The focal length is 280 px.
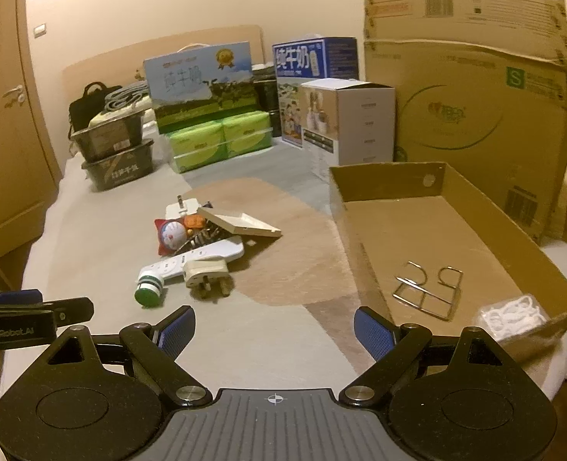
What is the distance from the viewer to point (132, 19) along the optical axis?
3.977 feet

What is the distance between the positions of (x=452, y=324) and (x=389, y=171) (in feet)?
0.88

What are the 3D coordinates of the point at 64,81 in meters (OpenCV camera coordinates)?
(-1.276, -0.898, 1.154)

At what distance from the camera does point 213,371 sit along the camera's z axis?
23.4 cm

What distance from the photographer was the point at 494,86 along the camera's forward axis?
0.29 meters

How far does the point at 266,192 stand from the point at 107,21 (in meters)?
1.68

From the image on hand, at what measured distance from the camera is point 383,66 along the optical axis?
0.46m

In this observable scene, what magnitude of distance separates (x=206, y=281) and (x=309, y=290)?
0.369 feet

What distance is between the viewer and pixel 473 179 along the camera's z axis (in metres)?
0.39

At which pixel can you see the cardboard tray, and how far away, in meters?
(387,185), 0.446 meters

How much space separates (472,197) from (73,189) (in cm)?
97.8

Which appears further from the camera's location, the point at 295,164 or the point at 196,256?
the point at 295,164

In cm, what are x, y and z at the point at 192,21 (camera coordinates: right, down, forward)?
(-55.9, -133.2, 140.9)

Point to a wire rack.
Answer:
[428,289]

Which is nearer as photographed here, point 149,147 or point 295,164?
point 295,164

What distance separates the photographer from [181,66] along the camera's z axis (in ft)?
1.92

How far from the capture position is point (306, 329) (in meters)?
0.27

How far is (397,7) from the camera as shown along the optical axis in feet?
1.21
